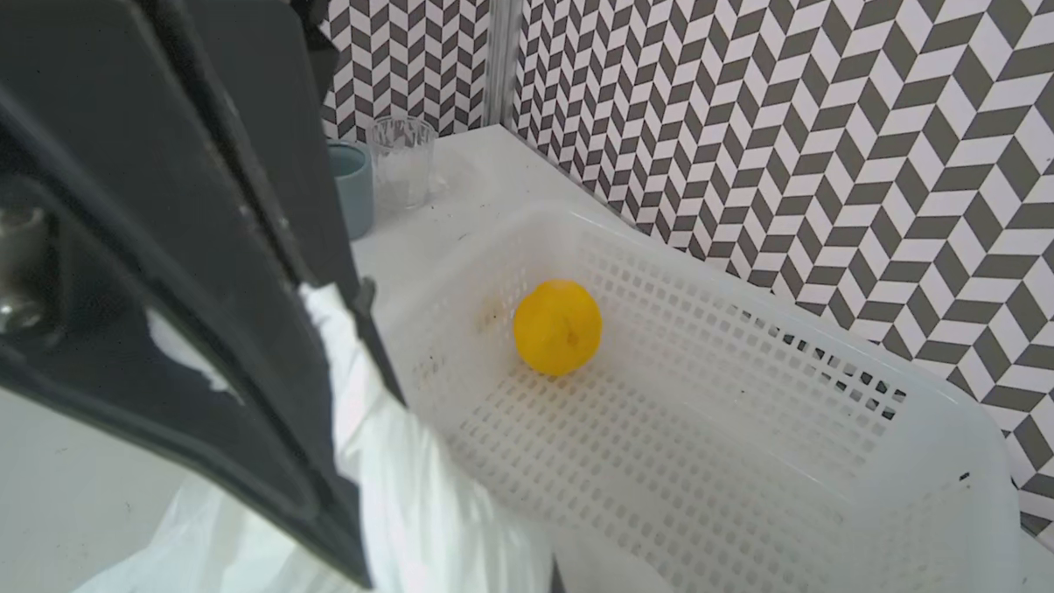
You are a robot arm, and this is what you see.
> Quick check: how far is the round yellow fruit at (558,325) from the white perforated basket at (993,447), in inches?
10.8 inches
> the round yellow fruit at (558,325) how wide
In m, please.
0.073 meters
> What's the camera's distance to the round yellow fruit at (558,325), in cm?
46.8 centimeters
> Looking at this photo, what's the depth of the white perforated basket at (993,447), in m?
0.354 meters
